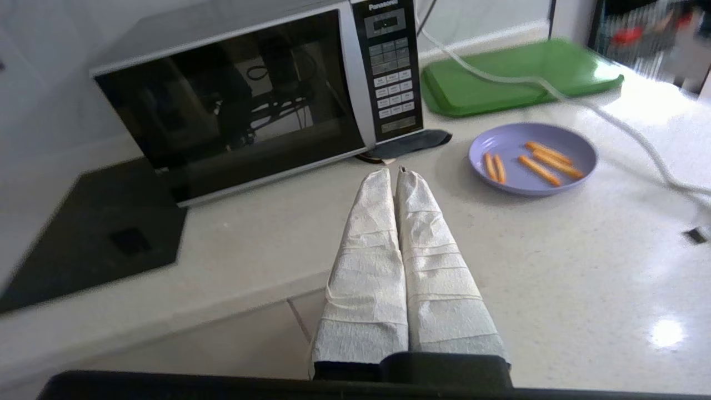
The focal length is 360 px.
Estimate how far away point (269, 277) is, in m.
0.527
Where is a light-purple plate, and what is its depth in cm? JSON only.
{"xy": [502, 140], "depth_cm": 66.0}
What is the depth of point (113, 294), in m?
0.562
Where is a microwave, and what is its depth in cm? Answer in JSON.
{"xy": [258, 88], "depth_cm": 56.6}
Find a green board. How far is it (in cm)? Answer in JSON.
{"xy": [460, 95], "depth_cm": 80.2}
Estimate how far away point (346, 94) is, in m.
0.604
